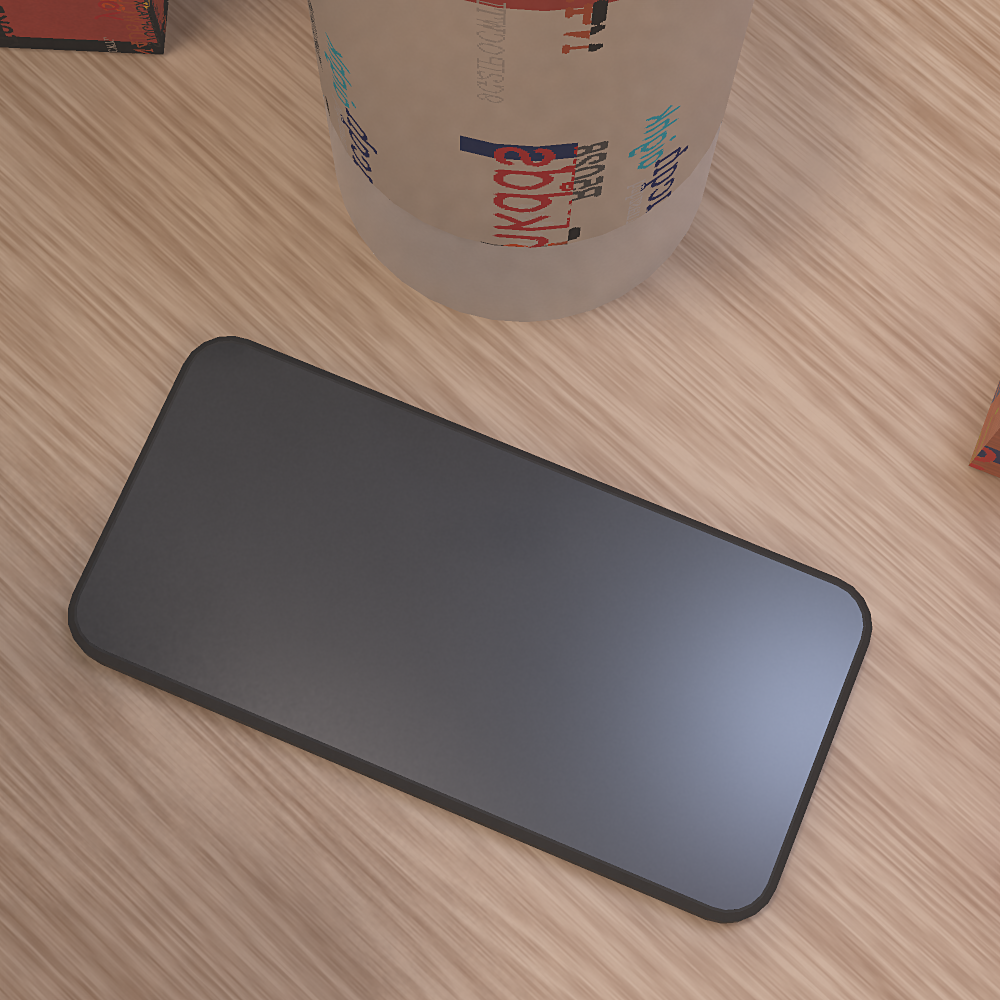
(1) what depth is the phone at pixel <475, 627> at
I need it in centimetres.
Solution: 39.3 cm
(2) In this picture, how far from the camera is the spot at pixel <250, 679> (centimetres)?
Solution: 39.0 cm
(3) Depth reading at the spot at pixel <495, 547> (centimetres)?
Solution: 39.7 cm
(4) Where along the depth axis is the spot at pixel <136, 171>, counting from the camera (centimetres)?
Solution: 42.4 cm
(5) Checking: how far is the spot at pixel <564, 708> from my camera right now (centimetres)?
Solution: 38.9 cm
